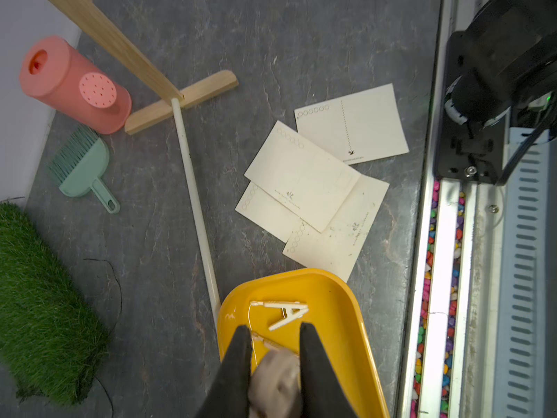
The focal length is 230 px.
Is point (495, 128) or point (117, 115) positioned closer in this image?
point (495, 128)

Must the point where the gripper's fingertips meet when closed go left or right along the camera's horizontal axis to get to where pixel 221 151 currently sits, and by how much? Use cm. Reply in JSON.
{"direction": "left", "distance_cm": 9.2}

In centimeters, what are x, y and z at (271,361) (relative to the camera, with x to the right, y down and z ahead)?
(-0.3, 4.6, 7.6)

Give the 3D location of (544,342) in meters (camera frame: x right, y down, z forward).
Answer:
(0.290, 0.136, 0.268)

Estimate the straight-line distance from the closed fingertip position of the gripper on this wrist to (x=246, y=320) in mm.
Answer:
248

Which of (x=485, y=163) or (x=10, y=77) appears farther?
(x=10, y=77)

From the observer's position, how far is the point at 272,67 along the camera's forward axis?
0.388m

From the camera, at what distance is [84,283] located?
39.7 centimetres

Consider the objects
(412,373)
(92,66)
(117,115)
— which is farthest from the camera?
(117,115)

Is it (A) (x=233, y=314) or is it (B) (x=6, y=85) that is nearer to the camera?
(A) (x=233, y=314)

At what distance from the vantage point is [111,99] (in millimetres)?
316

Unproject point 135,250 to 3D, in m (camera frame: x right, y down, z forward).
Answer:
(-0.241, 0.066, 0.386)

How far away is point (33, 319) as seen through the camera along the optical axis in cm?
34.9

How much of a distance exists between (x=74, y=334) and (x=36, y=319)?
7.0 centimetres

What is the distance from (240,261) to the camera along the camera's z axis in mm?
348

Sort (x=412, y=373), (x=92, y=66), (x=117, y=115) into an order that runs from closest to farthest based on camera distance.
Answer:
1. (x=412, y=373)
2. (x=92, y=66)
3. (x=117, y=115)

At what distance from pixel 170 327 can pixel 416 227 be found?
0.378 metres

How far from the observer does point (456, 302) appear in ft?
0.961

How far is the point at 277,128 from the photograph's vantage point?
363 mm

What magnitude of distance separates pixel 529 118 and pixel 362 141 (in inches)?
7.57

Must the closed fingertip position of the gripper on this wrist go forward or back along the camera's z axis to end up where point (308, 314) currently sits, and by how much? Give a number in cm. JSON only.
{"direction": "forward", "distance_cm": 21.6}

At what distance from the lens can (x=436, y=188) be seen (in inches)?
12.54

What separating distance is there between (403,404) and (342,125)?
34.0cm

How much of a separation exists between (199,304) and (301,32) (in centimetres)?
43.9

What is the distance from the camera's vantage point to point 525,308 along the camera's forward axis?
0.277 m

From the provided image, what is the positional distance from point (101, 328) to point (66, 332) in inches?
1.70

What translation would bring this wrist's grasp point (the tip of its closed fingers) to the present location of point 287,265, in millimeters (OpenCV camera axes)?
(15, 26, 238)
